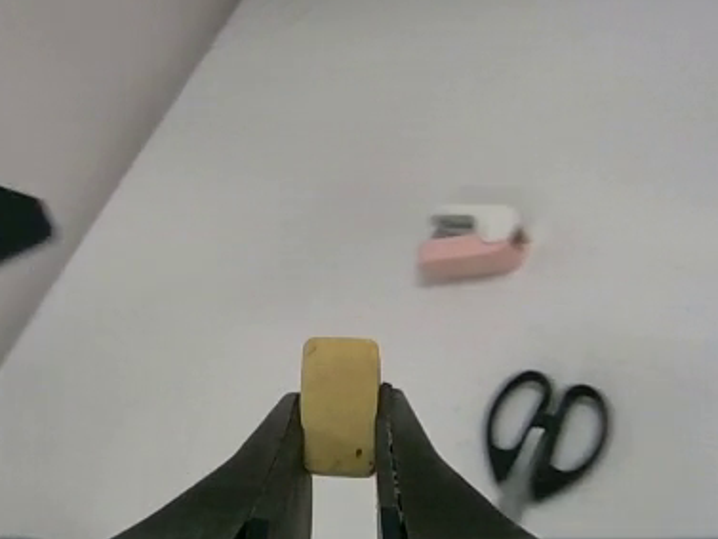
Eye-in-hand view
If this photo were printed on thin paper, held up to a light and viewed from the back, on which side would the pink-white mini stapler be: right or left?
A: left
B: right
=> A
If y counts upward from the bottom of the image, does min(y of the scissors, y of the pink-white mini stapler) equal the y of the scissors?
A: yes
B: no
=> A
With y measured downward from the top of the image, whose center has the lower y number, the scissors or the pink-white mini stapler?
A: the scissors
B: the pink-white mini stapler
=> B
